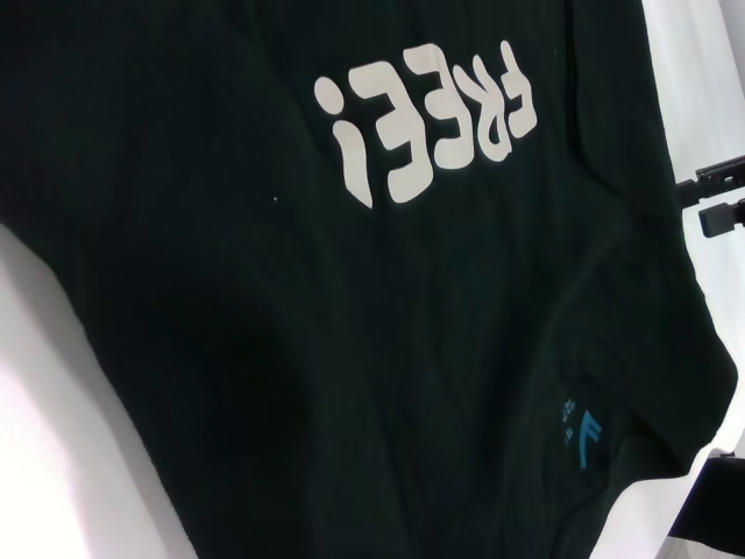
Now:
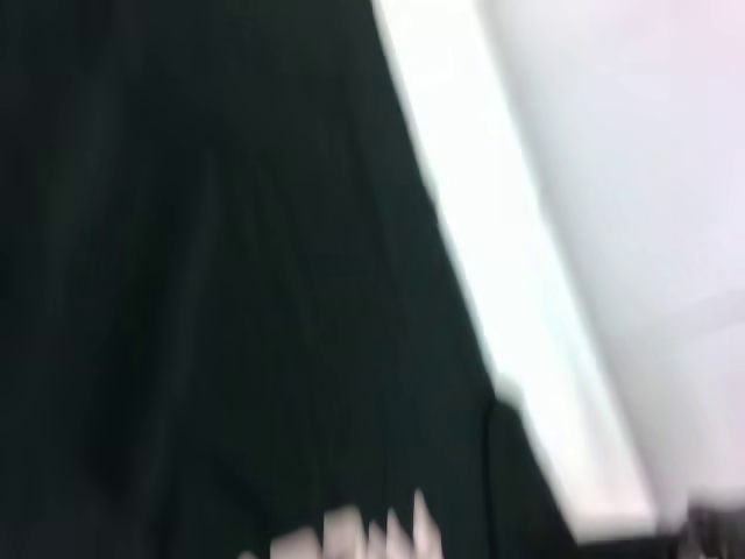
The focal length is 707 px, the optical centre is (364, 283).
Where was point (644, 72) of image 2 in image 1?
out of view
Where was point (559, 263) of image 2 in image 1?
out of view
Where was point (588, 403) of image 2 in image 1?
[701, 65]
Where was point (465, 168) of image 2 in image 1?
out of view
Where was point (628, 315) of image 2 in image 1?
out of view
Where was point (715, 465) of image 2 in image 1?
out of view
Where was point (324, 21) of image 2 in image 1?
out of view
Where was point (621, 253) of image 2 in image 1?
out of view
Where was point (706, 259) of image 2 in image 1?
out of view
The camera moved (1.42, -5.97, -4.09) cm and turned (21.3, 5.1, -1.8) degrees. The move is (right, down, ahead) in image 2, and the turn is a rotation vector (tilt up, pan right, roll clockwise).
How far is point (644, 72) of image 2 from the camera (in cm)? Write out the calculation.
Match in image 1: out of view, so can't triangulate
Estimated depth: about 88.1 cm
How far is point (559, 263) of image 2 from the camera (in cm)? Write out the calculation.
Match in image 1: out of view, so can't triangulate
Estimated depth: about 84.2 cm
